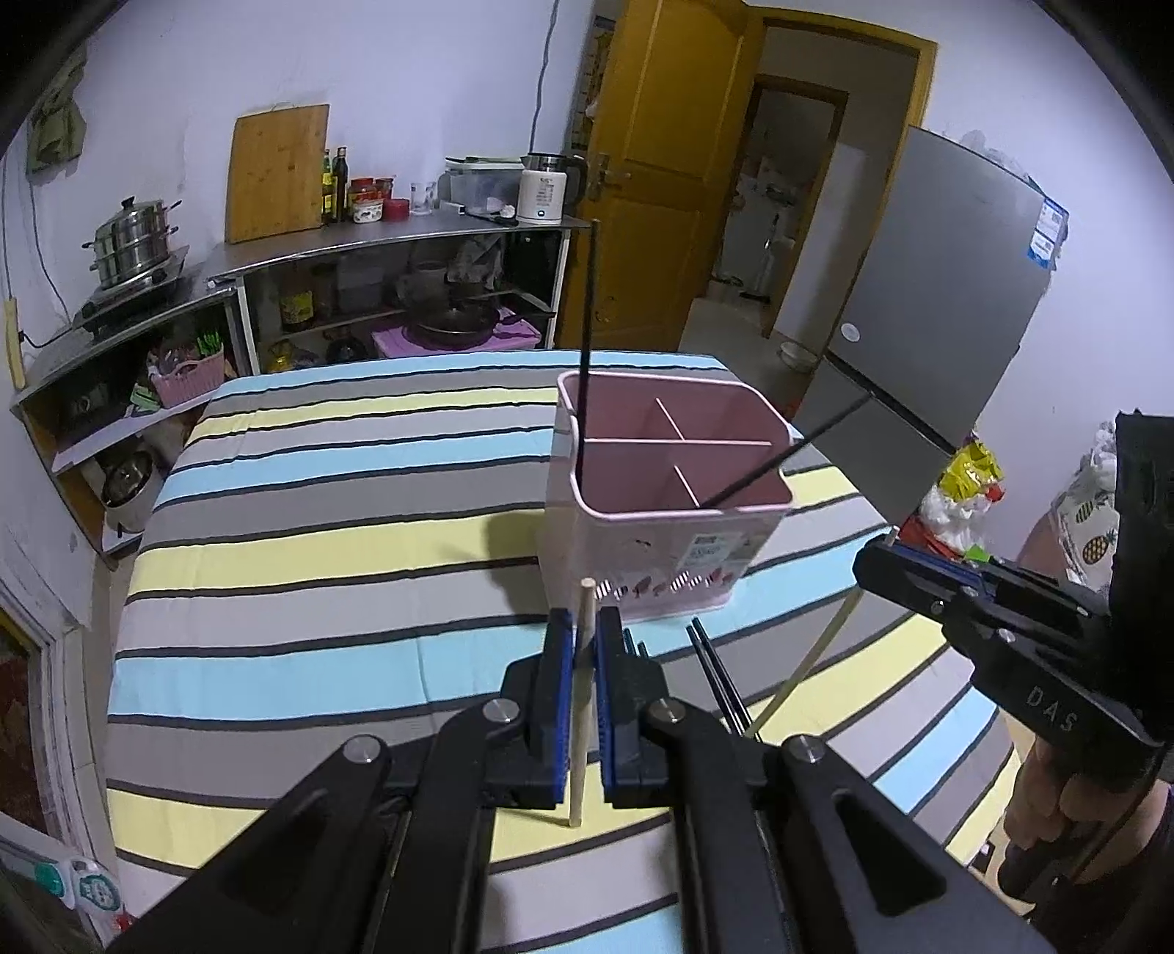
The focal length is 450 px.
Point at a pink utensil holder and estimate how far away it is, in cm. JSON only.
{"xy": [666, 442], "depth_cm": 26.3}
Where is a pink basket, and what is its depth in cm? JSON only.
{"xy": [210, 372], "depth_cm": 80.8}
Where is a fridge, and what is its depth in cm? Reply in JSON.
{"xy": [931, 376], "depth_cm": 87.4}
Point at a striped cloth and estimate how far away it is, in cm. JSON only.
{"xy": [336, 568], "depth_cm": 29.1}
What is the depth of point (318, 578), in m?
0.282
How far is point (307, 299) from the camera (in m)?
1.126
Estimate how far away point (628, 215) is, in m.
1.460
